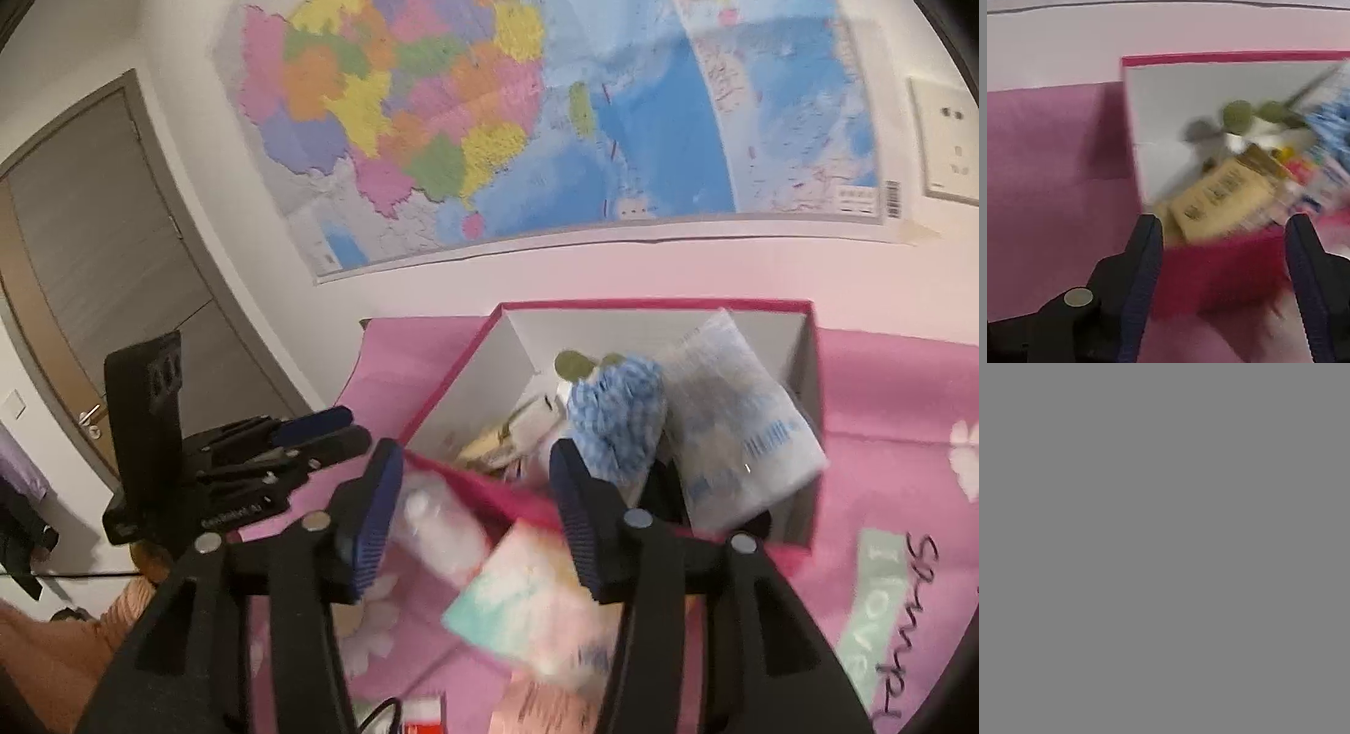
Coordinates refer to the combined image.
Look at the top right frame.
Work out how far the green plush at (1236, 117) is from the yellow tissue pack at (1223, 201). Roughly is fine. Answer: 90 millimetres.
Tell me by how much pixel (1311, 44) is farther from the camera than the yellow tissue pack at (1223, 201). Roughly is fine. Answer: 139 millimetres.
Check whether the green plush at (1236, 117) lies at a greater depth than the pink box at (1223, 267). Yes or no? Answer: Yes.
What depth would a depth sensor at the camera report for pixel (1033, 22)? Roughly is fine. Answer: 318 millimetres.
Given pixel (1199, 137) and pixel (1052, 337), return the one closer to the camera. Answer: Pixel (1052, 337).
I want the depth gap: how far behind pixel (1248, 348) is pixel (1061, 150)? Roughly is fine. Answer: 127 millimetres.
